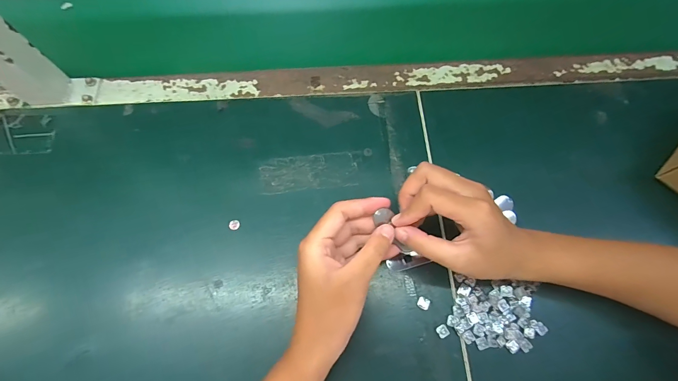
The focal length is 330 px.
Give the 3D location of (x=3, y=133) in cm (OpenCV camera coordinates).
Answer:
(-38.3, -6.5, 37.7)

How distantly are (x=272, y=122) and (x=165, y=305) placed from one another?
0.721 ft

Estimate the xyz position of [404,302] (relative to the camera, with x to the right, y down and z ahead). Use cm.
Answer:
(6.3, 10.7, 31.6)

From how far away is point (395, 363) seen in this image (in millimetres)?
297

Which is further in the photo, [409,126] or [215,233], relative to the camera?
[409,126]

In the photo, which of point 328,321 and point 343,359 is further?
point 343,359

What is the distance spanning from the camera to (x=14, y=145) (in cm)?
37.1

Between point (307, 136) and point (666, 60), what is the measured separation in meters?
0.462

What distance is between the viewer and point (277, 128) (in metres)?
0.383

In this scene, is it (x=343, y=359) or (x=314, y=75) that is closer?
(x=343, y=359)

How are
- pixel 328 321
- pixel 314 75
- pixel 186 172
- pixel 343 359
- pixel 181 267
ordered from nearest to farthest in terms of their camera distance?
pixel 328 321 → pixel 343 359 → pixel 181 267 → pixel 186 172 → pixel 314 75

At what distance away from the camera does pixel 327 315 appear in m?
0.242

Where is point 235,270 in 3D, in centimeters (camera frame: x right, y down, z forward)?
(-10.2, 7.9, 32.7)

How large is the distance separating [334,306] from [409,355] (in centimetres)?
10.9

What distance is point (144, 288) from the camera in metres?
0.322

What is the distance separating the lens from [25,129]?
379 mm

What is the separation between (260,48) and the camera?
2.606ft

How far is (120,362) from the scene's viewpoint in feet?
0.993

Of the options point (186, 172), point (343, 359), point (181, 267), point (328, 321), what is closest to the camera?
point (328, 321)

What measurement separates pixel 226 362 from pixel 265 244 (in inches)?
4.35

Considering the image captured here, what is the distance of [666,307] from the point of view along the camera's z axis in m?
0.293

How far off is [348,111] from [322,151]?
6.0cm

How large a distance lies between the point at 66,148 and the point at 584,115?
60.1 cm
